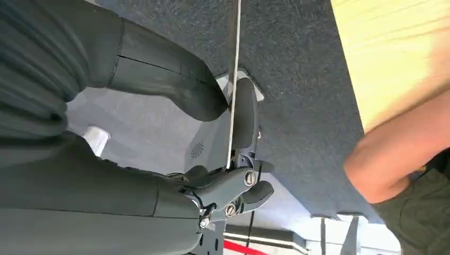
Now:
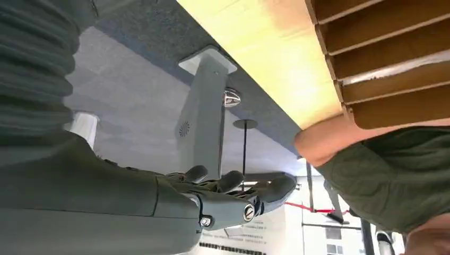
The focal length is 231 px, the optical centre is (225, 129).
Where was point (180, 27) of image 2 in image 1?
[213, 44]
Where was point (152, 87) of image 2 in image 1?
[170, 109]
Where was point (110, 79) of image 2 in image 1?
[131, 93]
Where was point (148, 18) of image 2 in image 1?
[182, 31]
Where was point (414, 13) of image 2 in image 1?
out of view
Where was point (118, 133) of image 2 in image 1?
[126, 156]
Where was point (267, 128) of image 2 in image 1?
[284, 175]
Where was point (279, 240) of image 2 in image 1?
out of view
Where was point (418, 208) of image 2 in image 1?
out of view
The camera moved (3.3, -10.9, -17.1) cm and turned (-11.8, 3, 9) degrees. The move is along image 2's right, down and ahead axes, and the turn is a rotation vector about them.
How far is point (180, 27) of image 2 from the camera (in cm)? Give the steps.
In image 1: (213, 44)
Lens distortion: small
Corrected for the turn = (213, 44) rotated by (11.8, -3, -9) degrees = (180, -11)
Shift in y = -11 - 27 = -38 px
Pixels from centre = -11 - 129 = -140 px
Depth = (focal length * move down - pixels from centre * move ahead) / shift = (231 * (-10.9) - (-140) * (-17.1)) / (-38) = (-2517.9 - 2394) / (-38) = -4911.9 / (-38) = 129.3 cm
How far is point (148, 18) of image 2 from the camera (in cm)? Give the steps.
In image 1: (182, 31)
Lens distortion: small
Corrected for the turn = (182, 31) rotated by (11.8, -3, -9) degrees = (143, -23)
Shift in y = -23 - 18 = -41 px
Pixels from centre = -23 - 129 = -152 px
Depth = (focal length * move down - pixels from centre * move ahead) / shift = (231 * (-10.9) - (-152) * (-17.1)) / (-41) = (-2517.9 - 2599.2) / (-41) = -5117.1 / (-41) = 124.8 cm
